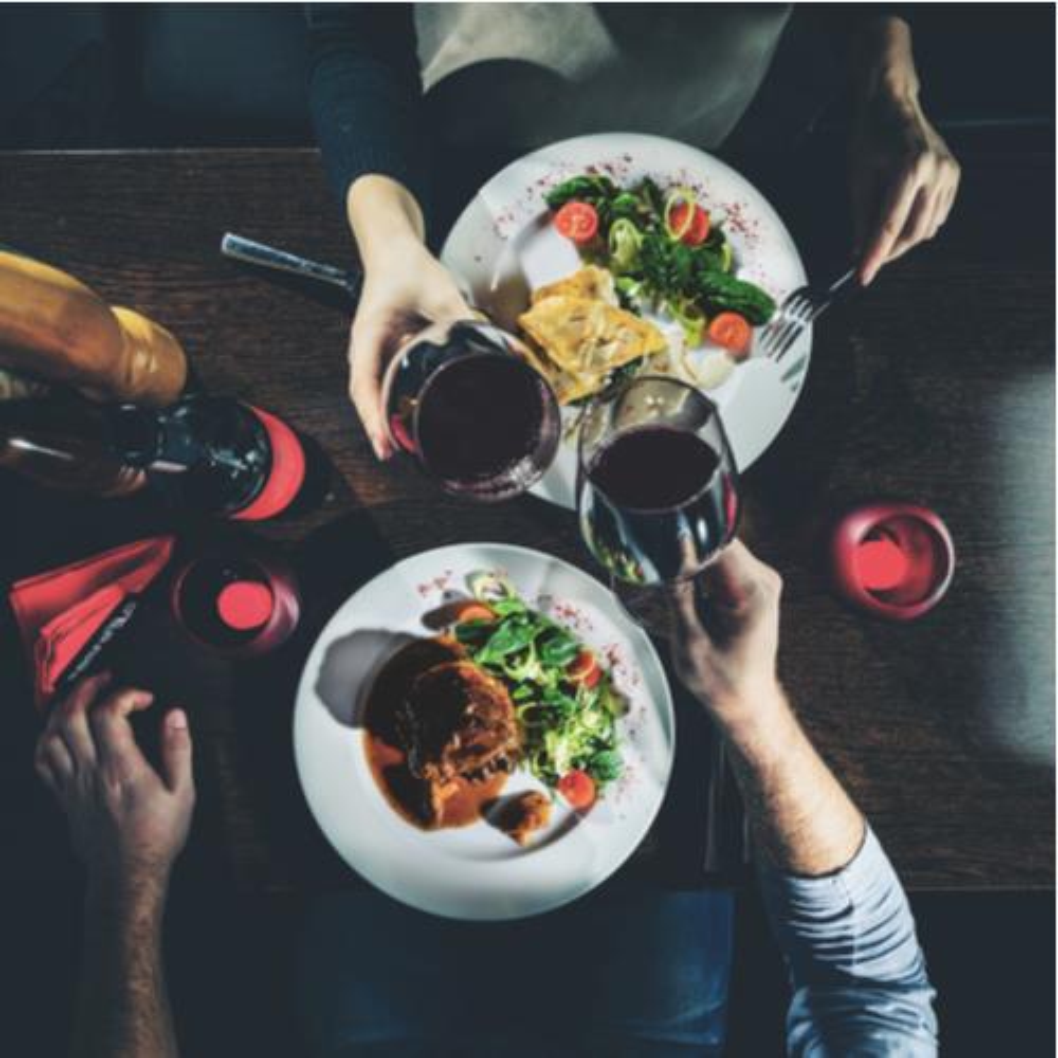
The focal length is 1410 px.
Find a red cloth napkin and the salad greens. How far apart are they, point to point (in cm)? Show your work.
Red cloth napkin: at (81, 608), depth: about 104.3 cm
Salad greens: at (663, 252), depth: about 105.5 cm
Difference across the image: about 50.7 cm
Depth difference = 105.5 - 104.3 = 1.2 cm
Distance = sqrt(difference across the image^2 + depth difference^2) = sqrt(50.7^2 + 1.2^2) = 50.7 cm
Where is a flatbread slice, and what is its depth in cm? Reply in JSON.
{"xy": [589, 335], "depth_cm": 102.2}
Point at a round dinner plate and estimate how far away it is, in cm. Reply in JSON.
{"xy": [542, 257], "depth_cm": 107.1}
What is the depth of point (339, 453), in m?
1.074
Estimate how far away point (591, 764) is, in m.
1.036
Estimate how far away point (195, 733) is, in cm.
106.6
